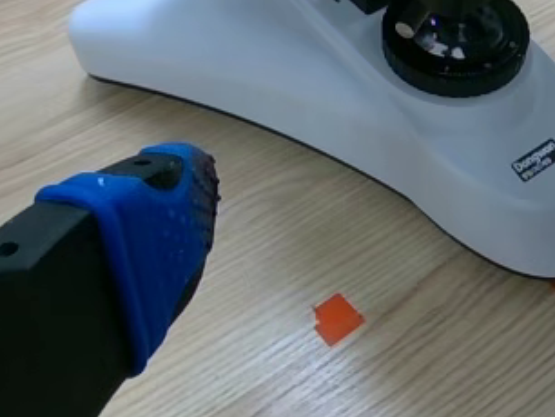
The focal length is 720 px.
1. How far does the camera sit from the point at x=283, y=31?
345 millimeters
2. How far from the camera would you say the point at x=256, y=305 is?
334 millimeters
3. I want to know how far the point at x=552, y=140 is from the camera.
292 millimeters
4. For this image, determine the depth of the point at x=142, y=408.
314 millimeters
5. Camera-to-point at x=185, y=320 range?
335 millimeters
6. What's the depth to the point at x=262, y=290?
338 millimeters
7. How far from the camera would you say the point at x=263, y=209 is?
363 millimeters
